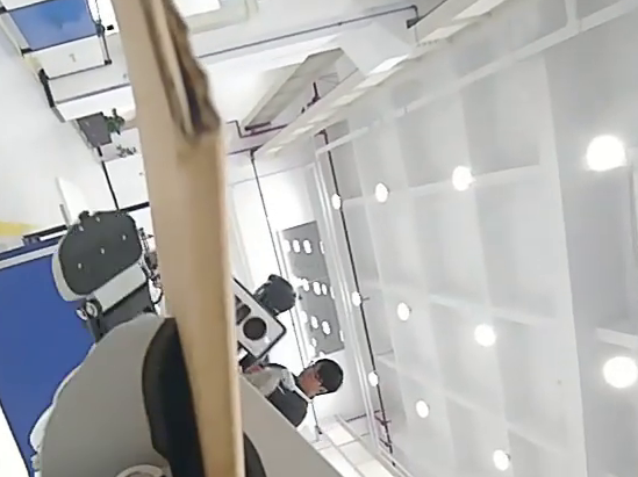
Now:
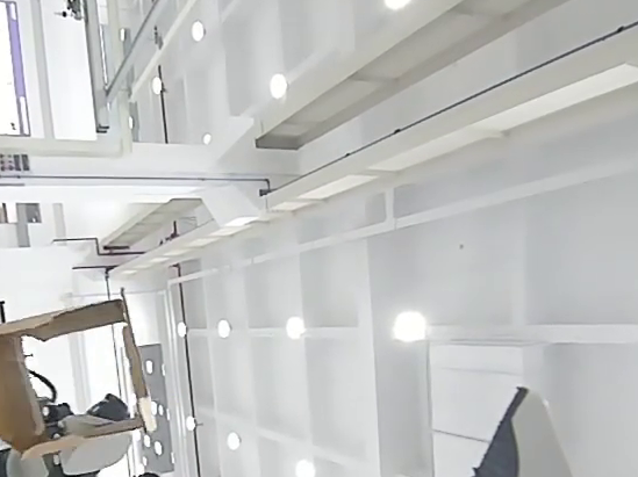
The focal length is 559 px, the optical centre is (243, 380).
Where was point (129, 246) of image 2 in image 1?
[271, 121]
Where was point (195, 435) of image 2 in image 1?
[363, 310]
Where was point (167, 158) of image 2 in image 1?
[298, 9]
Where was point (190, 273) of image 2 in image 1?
[338, 137]
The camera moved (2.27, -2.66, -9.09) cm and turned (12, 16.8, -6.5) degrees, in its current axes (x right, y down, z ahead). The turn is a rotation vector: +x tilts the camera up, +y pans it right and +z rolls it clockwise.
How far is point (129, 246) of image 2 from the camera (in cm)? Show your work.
Same point in image 1: (271, 121)
Lens distortion: small
Without the rotation = (271, 121) rotated by (-12, -16.8, 6.5) degrees = (130, 244)
Parallax in y = 244 - 246 = -2 px, too small to triangulate
Estimated depth ≈ 715.2 cm
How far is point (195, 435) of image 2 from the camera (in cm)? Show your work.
Same point in image 1: (363, 310)
Lens distortion: small
Without the rotation = (363, 310) rotated by (-12, -16.8, 6.5) degrees = (197, 433)
Parallax in x = 197 - 195 = 2 px, too small to triangulate
Estimated depth ≈ 751.1 cm
